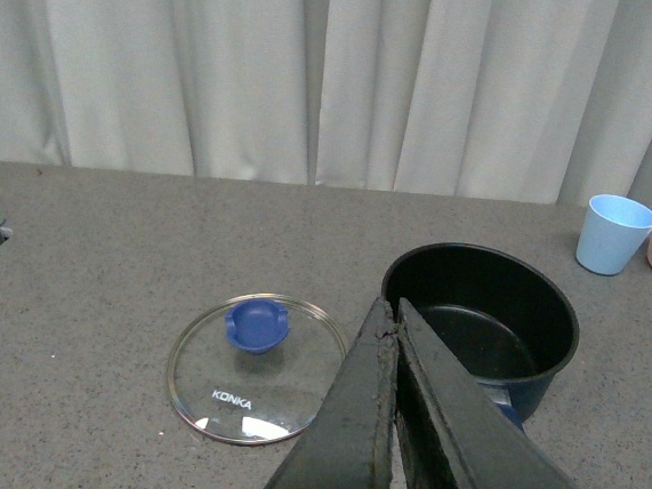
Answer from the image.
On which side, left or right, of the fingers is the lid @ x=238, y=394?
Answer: left
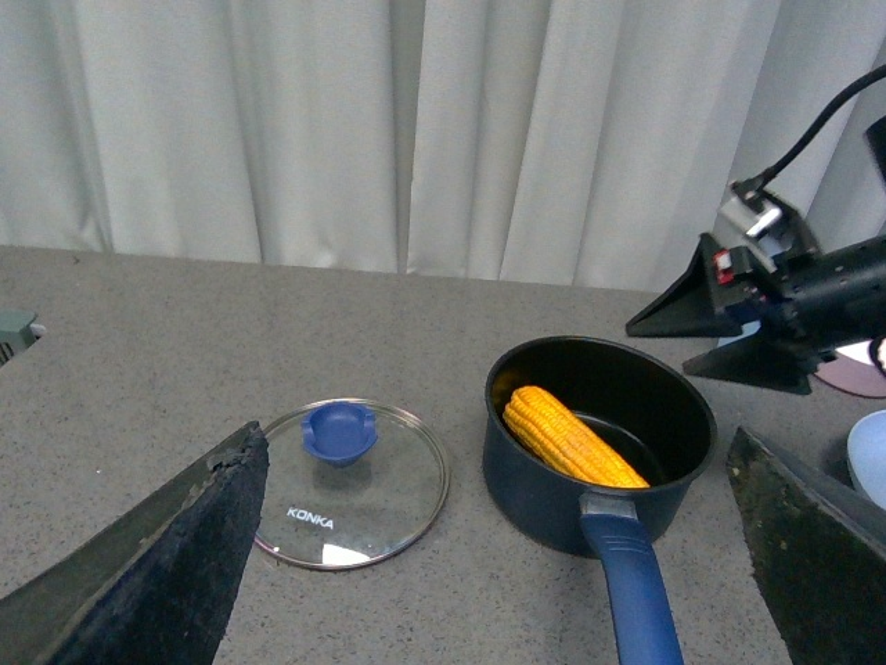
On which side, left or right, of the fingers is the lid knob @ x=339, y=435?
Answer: left
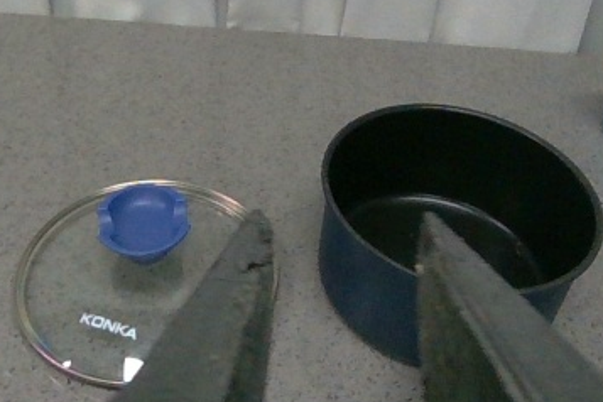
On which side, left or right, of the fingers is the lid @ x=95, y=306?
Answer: left
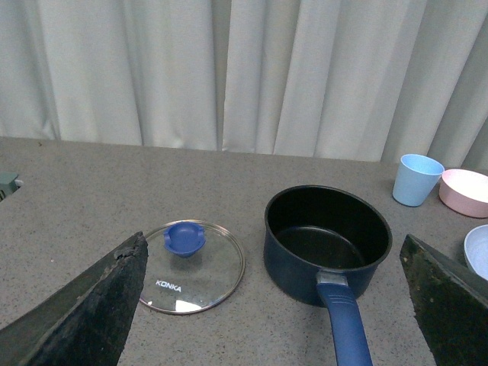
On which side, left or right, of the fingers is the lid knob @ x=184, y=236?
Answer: left
